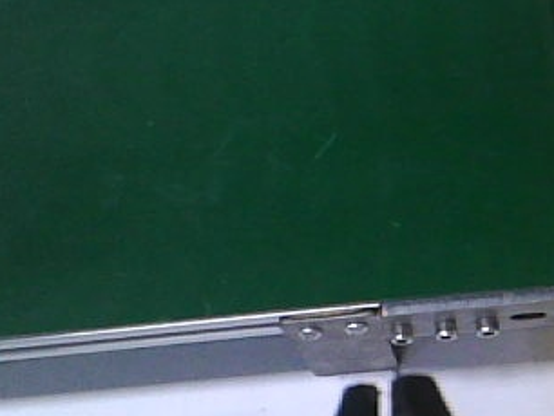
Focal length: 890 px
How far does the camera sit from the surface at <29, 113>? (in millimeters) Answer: 350 mm
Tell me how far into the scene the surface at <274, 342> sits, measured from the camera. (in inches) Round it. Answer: 14 in
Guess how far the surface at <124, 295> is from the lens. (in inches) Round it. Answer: 12 in
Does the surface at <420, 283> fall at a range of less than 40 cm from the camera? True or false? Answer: true
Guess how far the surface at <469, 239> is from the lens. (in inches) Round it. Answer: 11 in
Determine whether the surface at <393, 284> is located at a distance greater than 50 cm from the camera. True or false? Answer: false
